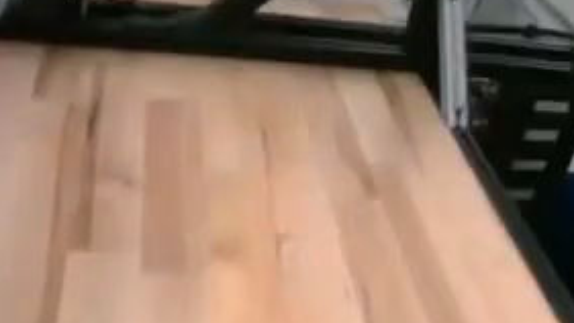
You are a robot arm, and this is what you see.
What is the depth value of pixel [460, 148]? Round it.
62 cm

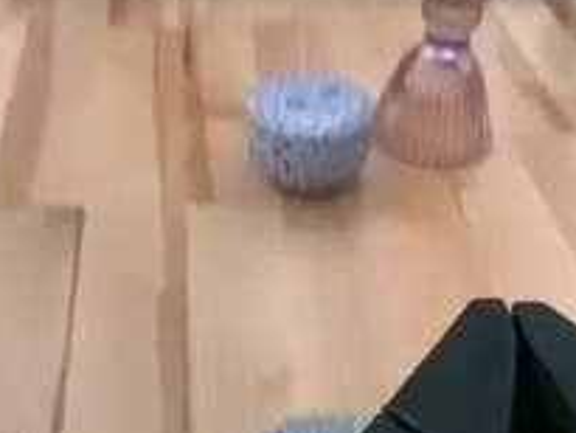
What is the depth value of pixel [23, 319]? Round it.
38 cm

